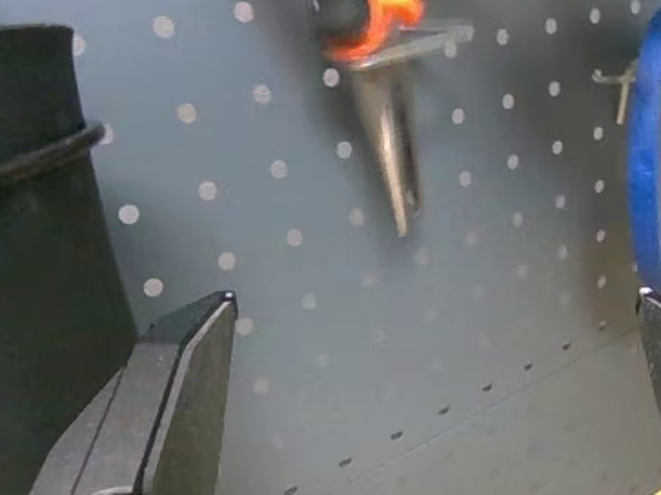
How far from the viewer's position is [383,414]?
0.913ft

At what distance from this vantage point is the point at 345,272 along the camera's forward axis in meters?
0.25

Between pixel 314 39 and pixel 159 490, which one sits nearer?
pixel 159 490

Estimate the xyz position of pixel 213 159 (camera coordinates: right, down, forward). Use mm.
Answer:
(-34, -26, 219)

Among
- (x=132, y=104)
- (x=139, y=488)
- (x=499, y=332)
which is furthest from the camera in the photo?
(x=499, y=332)

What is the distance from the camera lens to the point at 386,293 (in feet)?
0.86

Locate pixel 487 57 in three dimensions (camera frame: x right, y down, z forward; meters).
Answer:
(0.059, -0.071, 0.269)

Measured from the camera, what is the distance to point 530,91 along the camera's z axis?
0.929 feet

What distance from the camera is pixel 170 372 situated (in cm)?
9.8

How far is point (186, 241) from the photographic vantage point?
0.22 meters

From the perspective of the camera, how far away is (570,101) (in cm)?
29.6

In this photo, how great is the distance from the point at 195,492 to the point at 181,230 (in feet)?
0.42

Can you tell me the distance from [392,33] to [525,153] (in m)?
0.08

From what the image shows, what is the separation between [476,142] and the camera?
27.3 cm

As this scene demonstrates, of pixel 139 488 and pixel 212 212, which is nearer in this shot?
pixel 139 488

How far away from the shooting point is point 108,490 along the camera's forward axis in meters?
0.08

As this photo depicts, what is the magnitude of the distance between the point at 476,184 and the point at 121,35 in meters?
0.14

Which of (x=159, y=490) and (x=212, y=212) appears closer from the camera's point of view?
(x=159, y=490)

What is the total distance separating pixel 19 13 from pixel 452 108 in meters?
0.14

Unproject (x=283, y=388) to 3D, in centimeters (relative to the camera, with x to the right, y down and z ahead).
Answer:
(-1.6, 4.9, 25.1)

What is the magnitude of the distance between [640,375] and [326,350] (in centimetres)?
20.8

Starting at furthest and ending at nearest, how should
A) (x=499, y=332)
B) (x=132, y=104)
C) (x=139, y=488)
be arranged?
(x=499, y=332) > (x=132, y=104) > (x=139, y=488)

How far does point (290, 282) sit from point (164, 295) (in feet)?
0.14
